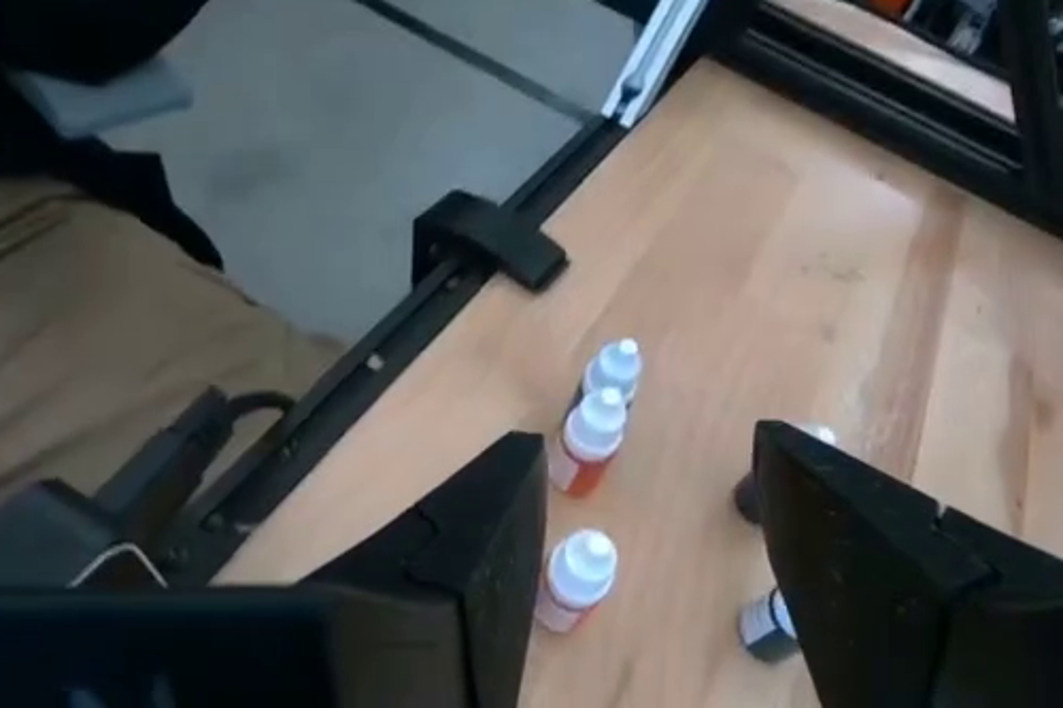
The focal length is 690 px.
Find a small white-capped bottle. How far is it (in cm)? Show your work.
Location: (585, 445)
Edge pixels: (564, 425), (613, 454)
Size in the image = √((613 − 564)² + (454 − 425)²) = 57 px
Actual size ≈ 1.8 cm
Distance from the camera = focal length × actual size ÷ size in the image = 690 × 1.8 ÷ 57 = 21.8 cm
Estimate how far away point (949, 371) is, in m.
0.315
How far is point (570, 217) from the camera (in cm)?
31.4
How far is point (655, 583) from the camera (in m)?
0.220
